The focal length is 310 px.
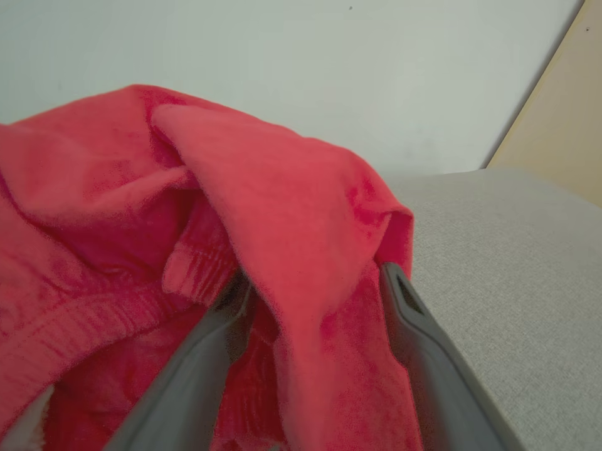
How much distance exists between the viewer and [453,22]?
2.020 ft

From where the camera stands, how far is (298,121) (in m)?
0.579

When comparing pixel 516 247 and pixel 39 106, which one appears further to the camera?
pixel 39 106

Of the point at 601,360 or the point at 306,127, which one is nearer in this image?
the point at 601,360

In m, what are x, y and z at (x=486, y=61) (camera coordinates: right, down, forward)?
(0.455, -0.406, 0.736)

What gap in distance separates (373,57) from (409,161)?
32.1cm

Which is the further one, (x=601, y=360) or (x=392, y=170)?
(x=392, y=170)

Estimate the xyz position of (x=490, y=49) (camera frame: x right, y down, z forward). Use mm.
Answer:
(452, -424, 719)

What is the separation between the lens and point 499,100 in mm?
856

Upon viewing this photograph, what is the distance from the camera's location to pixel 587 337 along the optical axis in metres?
0.205

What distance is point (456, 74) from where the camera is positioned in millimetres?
712

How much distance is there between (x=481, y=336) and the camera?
195 mm

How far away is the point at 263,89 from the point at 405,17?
11.69 inches

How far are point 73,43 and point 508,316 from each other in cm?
51.9

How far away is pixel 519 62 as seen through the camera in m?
0.806

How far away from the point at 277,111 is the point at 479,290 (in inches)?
17.29

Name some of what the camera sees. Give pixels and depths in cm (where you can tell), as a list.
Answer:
- seat [549,282]: 25.6 cm
- clothing [79,220]

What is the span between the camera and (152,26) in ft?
1.285
